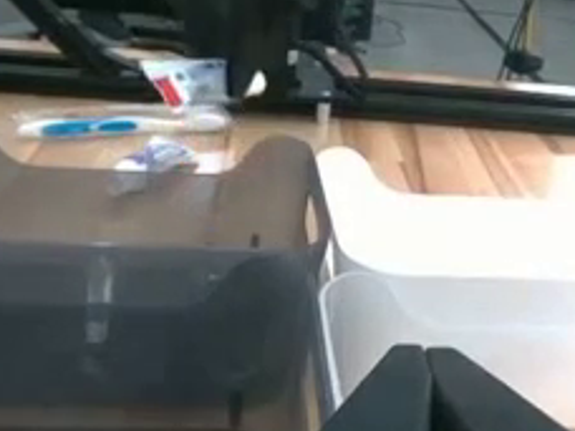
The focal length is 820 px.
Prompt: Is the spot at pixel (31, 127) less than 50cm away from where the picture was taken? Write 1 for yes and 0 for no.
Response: 0

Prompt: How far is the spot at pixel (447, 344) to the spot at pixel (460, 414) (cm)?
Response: 25.7cm

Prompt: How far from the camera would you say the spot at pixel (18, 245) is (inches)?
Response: 12.8in

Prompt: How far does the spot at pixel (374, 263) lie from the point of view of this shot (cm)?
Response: 31.9cm

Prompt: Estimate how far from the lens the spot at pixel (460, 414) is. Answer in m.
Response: 0.079m

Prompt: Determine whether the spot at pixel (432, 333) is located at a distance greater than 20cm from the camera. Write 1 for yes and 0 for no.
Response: 1

